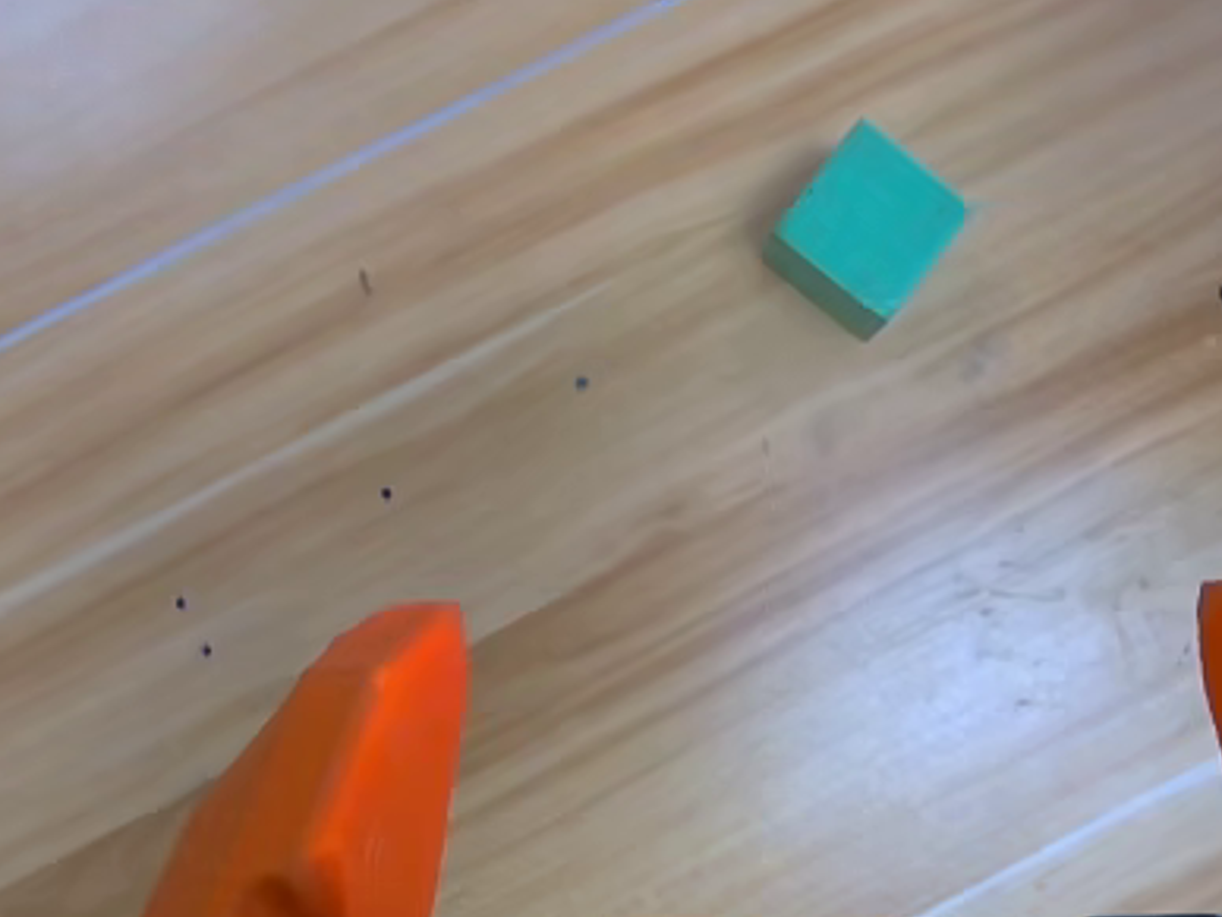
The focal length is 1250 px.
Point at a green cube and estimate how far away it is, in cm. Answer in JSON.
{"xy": [864, 225], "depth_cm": 33.6}
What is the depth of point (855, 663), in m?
0.38
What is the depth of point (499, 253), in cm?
37.0
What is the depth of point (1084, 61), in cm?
37.8
